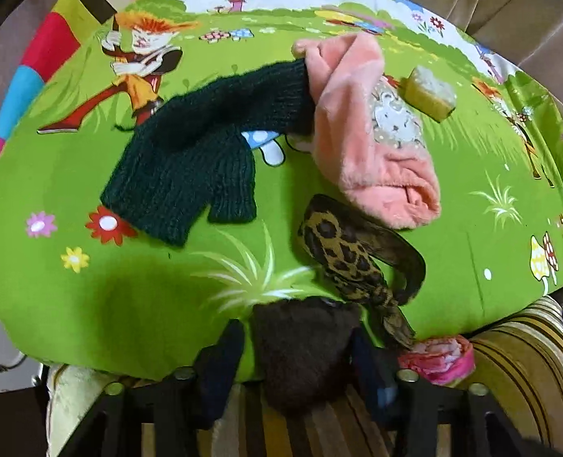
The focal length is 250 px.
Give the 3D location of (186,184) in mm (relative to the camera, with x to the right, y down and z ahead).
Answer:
(-49, -24, 124)

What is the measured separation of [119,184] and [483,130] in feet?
1.253

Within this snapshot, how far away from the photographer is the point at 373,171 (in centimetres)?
10.2

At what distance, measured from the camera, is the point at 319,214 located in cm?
12.2

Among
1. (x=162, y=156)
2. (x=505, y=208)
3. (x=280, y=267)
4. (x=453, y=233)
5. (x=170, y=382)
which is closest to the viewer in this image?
(x=170, y=382)

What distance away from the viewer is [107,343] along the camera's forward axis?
0.104 m

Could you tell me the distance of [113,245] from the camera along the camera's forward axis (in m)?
0.124

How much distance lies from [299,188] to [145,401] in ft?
0.451

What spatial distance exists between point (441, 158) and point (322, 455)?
0.238 m

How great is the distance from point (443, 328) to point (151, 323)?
0.594ft

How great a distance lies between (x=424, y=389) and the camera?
58 millimetres

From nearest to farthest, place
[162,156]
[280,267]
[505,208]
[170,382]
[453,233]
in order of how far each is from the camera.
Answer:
[170,382] < [162,156] < [280,267] < [453,233] < [505,208]

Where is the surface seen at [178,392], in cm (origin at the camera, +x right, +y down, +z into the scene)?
(-3.3, 4.9, 6.1)

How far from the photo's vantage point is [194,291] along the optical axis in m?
0.125

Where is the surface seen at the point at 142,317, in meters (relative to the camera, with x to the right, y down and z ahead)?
(-0.076, 0.046, 0.115)

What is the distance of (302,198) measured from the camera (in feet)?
0.502

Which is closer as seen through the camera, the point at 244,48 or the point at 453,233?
the point at 453,233

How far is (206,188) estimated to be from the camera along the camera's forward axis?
0.425 feet

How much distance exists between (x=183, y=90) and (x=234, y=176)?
0.118 m

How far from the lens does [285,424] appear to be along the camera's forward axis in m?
0.086

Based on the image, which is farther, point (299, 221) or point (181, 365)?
point (299, 221)

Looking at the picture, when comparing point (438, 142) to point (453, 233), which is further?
point (438, 142)

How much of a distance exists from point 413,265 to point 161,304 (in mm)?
142
